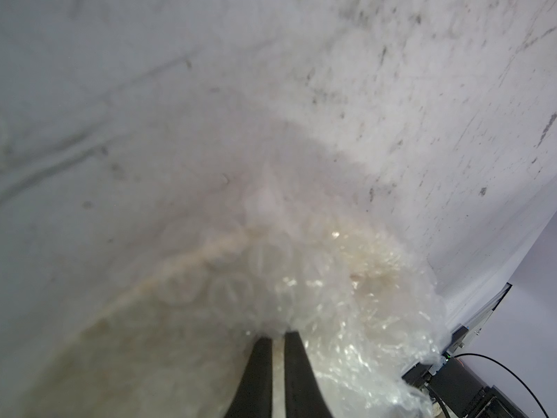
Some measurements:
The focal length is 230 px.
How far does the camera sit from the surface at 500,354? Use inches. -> 24.1
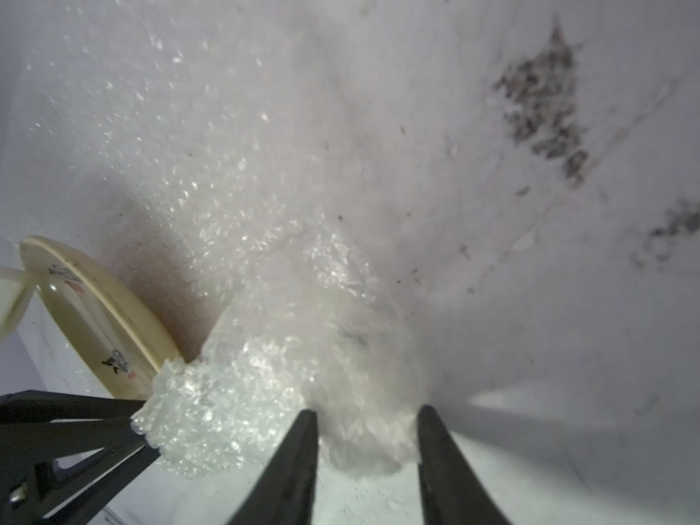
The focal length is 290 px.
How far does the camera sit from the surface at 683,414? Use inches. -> 2.4
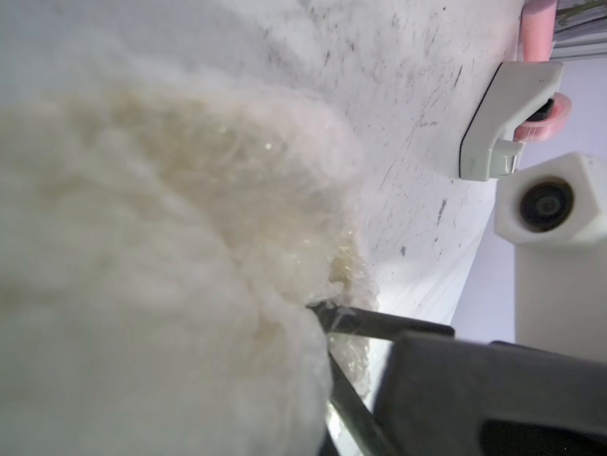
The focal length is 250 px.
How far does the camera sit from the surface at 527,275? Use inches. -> 4.6
